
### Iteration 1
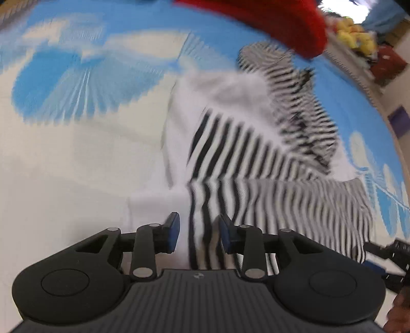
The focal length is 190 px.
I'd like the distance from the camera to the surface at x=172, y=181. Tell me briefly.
20.3cm, roughly.
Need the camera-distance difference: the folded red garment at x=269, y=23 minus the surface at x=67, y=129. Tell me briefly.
Estimated 29.1cm.
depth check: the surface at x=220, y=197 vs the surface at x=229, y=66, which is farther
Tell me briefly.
The surface at x=229, y=66 is further.

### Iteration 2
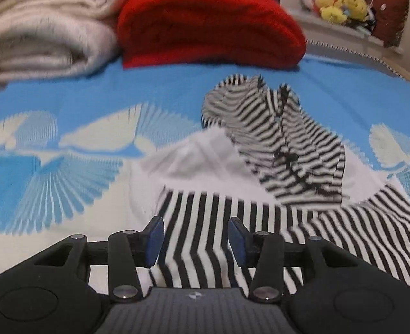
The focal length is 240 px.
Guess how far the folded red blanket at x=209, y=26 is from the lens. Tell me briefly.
Maybe 58.7cm.
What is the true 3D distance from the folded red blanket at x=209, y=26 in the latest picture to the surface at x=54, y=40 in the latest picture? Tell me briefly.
46.3cm or so.
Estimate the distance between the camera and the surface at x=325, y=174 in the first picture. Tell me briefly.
About 29.8cm.
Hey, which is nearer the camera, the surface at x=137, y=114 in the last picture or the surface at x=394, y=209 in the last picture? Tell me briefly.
Looks like the surface at x=394, y=209 in the last picture.
